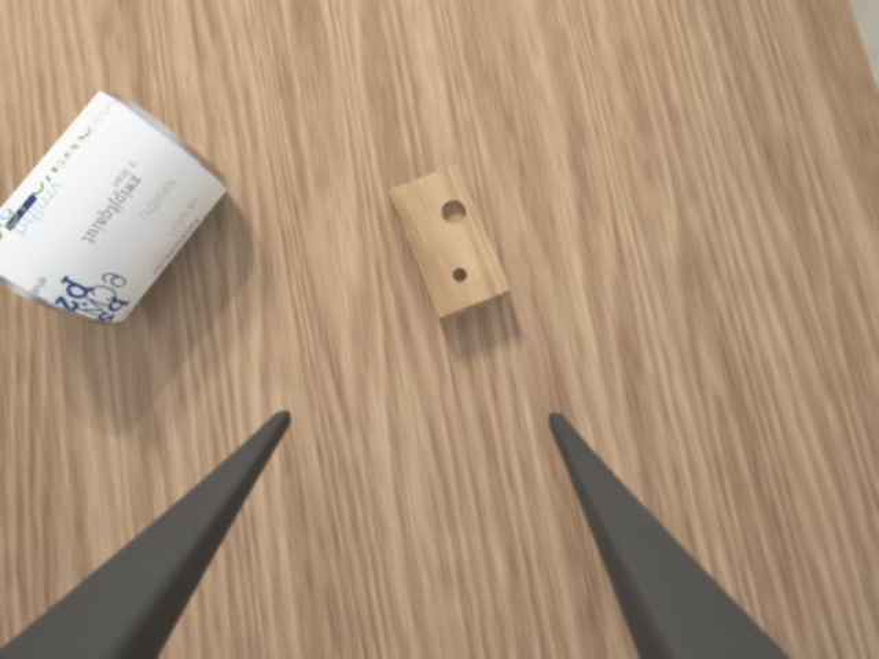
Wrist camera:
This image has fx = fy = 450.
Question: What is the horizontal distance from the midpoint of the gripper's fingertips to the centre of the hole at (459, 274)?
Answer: 7.5 centimeters

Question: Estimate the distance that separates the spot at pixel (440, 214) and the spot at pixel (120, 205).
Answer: 16.7 centimeters

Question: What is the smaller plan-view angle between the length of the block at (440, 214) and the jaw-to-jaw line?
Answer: 68 degrees

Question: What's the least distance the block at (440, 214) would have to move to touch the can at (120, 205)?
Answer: 9.6 centimeters

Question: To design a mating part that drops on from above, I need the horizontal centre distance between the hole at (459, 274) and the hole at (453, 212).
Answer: 3.8 centimeters

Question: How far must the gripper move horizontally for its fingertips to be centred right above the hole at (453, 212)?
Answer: 11.2 centimeters

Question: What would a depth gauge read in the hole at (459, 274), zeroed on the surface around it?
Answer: 0.6 centimeters

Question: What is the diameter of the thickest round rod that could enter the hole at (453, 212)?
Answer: 1.5 centimeters

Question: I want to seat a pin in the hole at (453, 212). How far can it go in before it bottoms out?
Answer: 0.6 centimeters

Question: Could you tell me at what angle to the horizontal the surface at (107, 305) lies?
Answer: 81 degrees

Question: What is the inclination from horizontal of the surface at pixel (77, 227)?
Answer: 29 degrees

